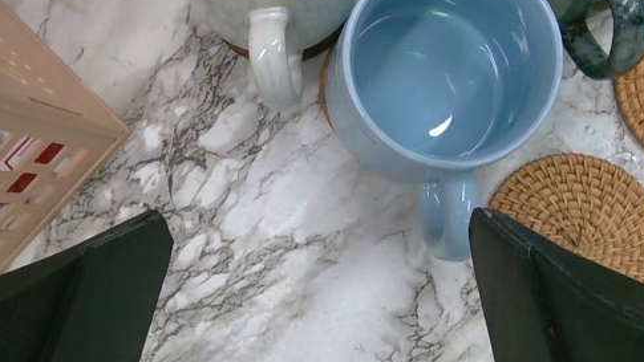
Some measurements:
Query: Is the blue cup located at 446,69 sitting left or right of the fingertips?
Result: Right.
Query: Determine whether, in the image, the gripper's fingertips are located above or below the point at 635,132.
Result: Below.
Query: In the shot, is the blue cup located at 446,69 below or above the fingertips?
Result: Above.
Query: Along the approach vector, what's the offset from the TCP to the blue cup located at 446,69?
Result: 14.2 centimeters.
